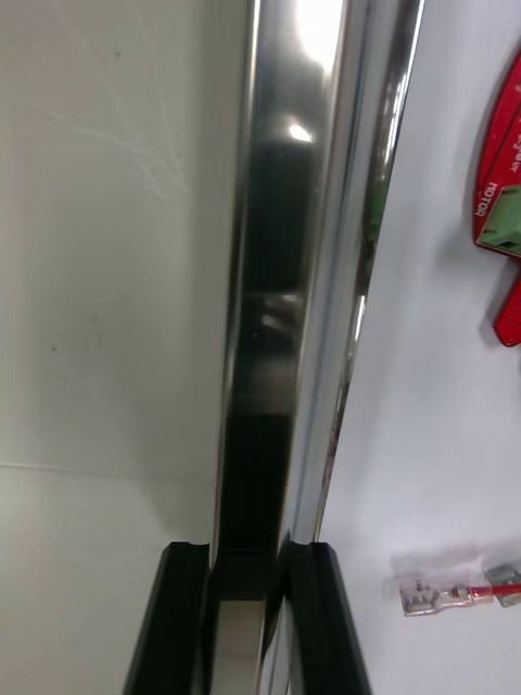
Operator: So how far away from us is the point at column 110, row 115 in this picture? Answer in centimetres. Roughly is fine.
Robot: About 8 centimetres.
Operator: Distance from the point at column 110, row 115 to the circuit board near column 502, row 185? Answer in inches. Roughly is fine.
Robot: Roughly 3 inches in a straight line.
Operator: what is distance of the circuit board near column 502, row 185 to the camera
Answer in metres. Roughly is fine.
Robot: It's 0.07 metres away.
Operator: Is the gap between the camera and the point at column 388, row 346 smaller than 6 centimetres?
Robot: No.
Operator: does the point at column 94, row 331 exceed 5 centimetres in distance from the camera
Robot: Yes.
